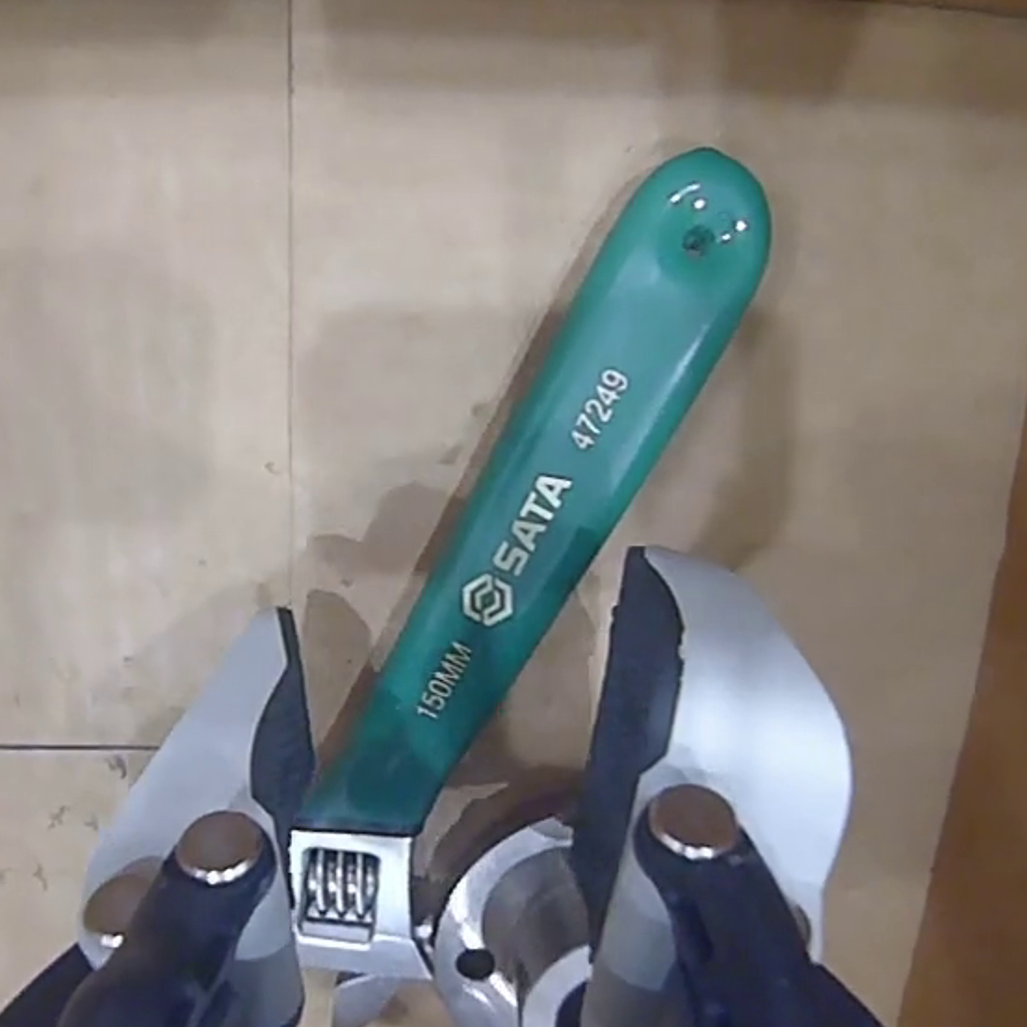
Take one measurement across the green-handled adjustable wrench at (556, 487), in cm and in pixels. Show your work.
Physical size ≈ 13.1 cm
Edge pixels: (329, 967), (717, 150)
Apparent size = √((717 − 329)² + (967 − 150)²) = 904 px
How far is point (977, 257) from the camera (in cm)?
12.8
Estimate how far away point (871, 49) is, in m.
0.117
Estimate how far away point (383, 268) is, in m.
0.126
